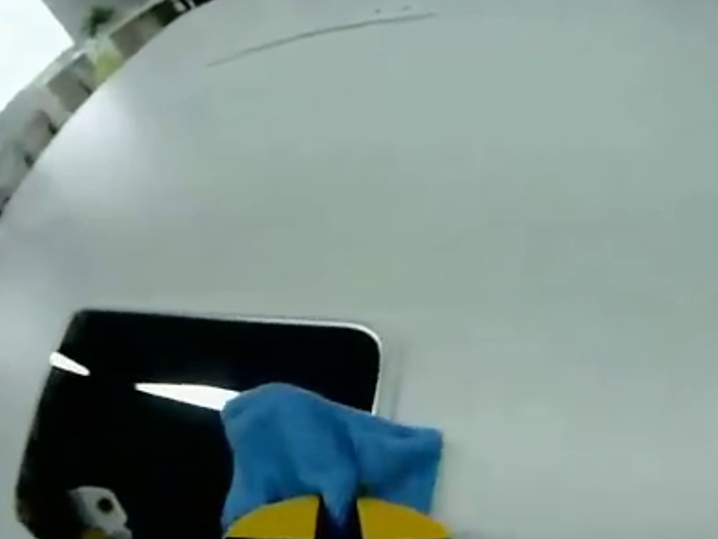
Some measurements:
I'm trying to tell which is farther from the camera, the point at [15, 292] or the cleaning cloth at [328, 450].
point at [15, 292]
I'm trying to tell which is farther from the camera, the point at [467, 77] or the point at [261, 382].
point at [467, 77]
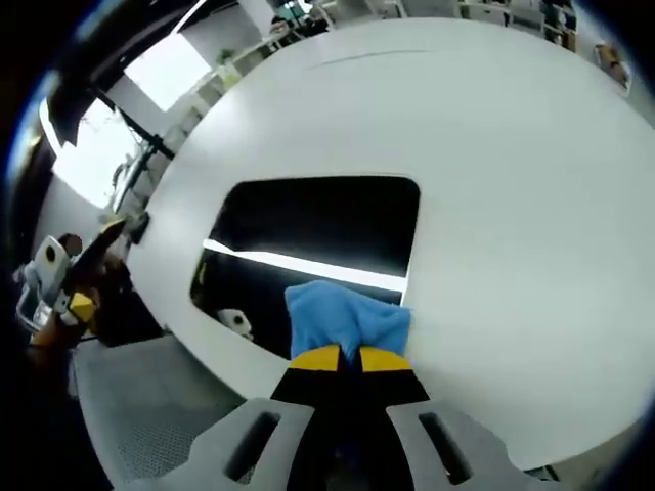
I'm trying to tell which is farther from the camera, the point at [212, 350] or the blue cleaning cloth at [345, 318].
point at [212, 350]
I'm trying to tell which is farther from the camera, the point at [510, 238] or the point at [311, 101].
point at [311, 101]
